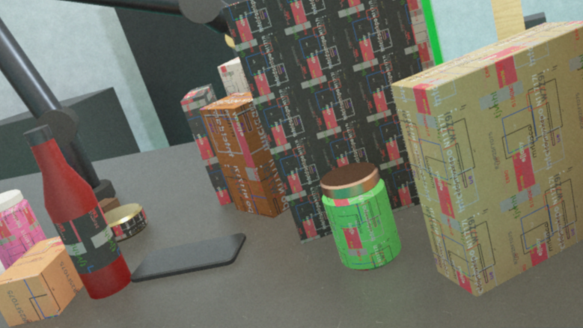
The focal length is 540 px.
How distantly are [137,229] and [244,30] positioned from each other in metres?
0.44

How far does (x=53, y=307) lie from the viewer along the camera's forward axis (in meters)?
0.69

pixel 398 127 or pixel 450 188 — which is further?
pixel 398 127

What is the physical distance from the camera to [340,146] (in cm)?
64.5

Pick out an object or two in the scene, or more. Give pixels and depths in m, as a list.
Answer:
- jar (360, 216): 0.545 m
- box (329, 84): 0.623 m
- bottle (78, 219): 0.675 m

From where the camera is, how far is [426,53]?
0.70 meters

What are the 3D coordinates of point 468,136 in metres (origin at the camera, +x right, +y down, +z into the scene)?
(0.145, -0.022, 0.438)

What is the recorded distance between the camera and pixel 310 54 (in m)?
0.61

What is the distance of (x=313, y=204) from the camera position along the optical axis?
663mm

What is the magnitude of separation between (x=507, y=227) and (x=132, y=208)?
0.64 meters

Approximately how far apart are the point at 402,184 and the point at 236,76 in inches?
13.27

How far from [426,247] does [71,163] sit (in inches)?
31.00

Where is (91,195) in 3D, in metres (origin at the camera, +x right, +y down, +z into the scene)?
(-0.256, 0.041, 0.692)

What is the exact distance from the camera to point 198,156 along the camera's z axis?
1245mm

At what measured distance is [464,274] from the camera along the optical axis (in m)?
0.48

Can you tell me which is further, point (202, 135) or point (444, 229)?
point (202, 135)

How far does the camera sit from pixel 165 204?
991 millimetres

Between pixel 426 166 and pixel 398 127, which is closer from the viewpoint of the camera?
pixel 426 166
